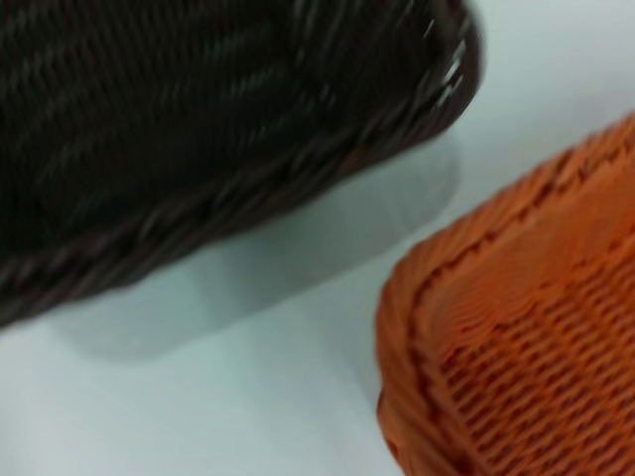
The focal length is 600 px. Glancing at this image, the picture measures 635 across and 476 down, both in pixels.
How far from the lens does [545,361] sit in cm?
26.4

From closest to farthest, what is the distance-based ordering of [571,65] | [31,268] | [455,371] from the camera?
1. [31,268]
2. [455,371]
3. [571,65]

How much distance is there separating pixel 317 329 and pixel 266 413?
0.04 meters

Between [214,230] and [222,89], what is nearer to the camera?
[214,230]

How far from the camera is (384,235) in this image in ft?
0.95

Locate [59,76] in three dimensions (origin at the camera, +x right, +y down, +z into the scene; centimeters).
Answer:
(-11.8, -7.2, 26.9)

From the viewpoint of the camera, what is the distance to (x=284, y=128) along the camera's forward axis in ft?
0.94

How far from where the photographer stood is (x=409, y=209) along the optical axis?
0.30 meters

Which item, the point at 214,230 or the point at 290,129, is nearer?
the point at 214,230

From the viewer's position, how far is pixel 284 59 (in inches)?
11.71

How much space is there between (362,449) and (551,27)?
0.862ft

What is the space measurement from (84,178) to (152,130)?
3.6cm

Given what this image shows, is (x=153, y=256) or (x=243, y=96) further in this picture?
(x=243, y=96)

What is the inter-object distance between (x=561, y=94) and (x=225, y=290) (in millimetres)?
218

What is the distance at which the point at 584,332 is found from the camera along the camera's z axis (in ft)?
0.89

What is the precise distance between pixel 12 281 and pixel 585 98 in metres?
0.31

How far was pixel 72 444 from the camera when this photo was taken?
0.23 m

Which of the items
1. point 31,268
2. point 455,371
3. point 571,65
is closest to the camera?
point 31,268

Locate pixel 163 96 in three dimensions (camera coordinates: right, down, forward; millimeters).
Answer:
(-74, -66, 279)

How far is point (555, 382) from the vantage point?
261 millimetres

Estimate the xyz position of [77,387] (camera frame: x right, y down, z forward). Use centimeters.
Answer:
(-9.8, 5.9, 24.1)

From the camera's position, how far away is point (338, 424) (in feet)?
0.85
